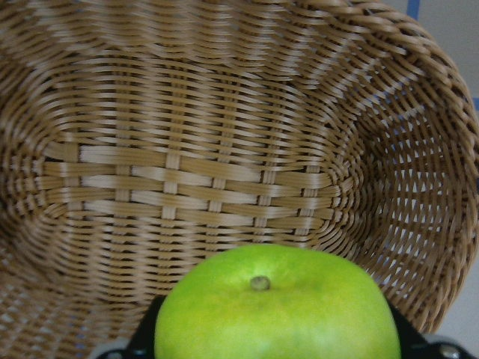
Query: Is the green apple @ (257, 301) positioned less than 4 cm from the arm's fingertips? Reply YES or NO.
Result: YES.
